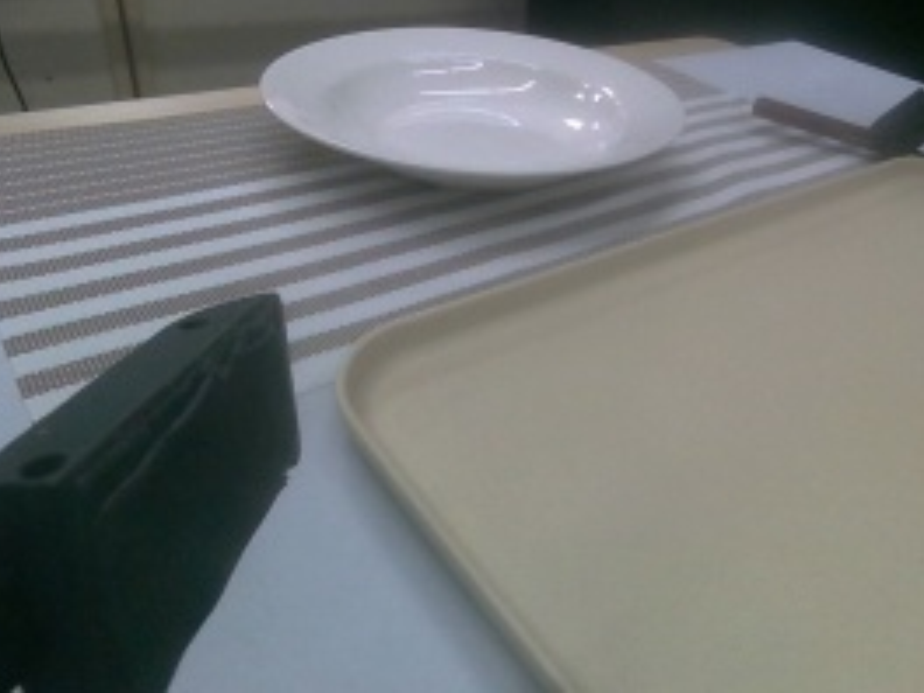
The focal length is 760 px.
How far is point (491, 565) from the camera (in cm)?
18.6
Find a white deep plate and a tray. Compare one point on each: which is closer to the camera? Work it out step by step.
White deep plate: at (474, 106), depth ≈ 44.7 cm
Tray: at (680, 432), depth ≈ 23.6 cm
Comparison: 23.6 < 44.7
Closer to the camera: tray
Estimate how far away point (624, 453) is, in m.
0.225
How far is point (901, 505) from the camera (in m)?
0.220
